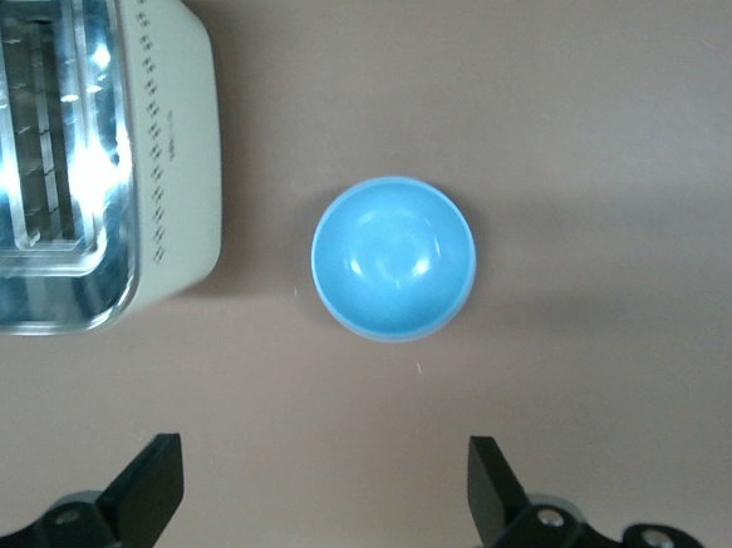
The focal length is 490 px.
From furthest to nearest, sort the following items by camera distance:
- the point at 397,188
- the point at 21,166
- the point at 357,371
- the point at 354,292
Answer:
the point at 357,371, the point at 354,292, the point at 397,188, the point at 21,166

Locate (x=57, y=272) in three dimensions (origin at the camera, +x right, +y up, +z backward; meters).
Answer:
(-0.190, 0.001, -0.293)

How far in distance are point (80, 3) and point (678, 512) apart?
2.109 ft

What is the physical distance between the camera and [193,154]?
0.37m

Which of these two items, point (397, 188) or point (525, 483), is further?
point (525, 483)

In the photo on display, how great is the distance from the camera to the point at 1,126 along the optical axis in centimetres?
28.7

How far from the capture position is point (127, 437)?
1.629 feet

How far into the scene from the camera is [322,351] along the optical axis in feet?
1.55

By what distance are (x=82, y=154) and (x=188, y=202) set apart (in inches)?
3.41

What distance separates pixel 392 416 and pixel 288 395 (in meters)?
0.10

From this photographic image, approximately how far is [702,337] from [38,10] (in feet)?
1.87

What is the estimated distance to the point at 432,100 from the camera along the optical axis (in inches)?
16.94

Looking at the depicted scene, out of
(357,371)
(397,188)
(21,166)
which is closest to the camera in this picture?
(21,166)

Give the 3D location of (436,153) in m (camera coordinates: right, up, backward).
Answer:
(0.063, 0.108, -0.438)

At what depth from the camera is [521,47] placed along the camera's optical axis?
1.376ft

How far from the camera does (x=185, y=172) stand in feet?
1.16

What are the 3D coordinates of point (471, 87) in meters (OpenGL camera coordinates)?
(0.092, 0.163, -0.427)

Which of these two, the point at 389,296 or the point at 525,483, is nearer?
the point at 389,296

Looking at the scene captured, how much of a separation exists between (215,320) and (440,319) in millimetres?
218

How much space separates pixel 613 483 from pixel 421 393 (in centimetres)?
21.1

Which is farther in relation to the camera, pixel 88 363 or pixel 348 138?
pixel 88 363

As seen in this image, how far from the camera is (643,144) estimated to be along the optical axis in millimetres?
427

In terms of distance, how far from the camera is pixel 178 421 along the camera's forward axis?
19.33 inches
